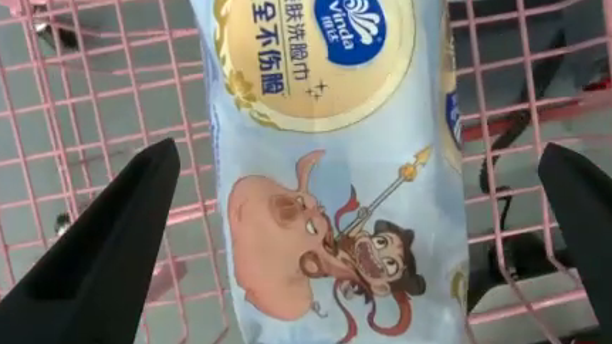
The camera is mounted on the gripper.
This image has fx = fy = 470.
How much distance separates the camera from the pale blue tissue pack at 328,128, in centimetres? About 12.8 cm.
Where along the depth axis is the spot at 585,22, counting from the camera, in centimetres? About 30.8 cm.
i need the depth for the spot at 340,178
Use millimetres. About 129 mm.
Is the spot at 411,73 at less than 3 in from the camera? No.
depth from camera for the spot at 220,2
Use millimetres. About 133 mm.
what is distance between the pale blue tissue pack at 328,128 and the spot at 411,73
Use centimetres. About 2.6 cm.
